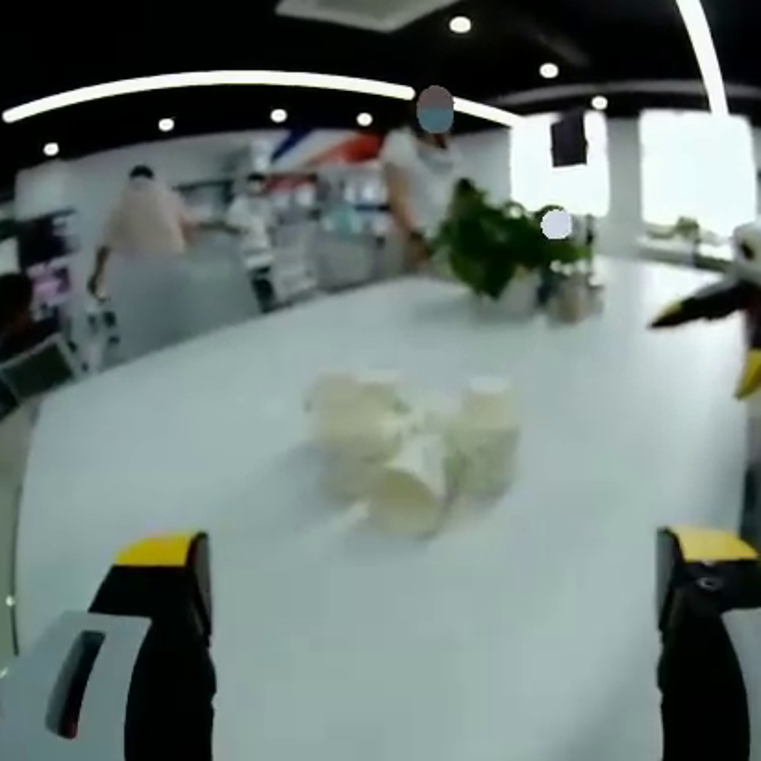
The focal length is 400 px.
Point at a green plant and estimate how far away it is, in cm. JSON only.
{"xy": [491, 243], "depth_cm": 80.7}
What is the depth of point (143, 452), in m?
0.463
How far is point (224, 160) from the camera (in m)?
4.119
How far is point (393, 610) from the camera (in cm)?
26.0
